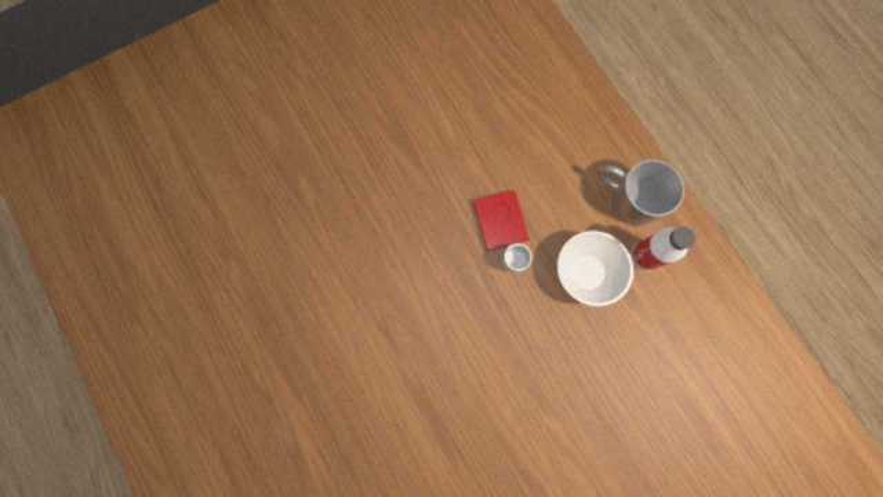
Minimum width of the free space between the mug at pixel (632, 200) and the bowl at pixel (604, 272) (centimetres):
4.5 centimetres
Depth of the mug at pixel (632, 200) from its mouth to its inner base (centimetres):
7.3 centimetres
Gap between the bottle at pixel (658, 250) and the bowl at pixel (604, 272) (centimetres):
1.7 centimetres
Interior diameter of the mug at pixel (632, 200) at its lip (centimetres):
8.2 centimetres
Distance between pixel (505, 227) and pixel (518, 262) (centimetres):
6.0 centimetres
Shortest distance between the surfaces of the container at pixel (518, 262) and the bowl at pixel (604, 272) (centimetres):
3.9 centimetres
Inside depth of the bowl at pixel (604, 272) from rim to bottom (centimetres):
3.9 centimetres
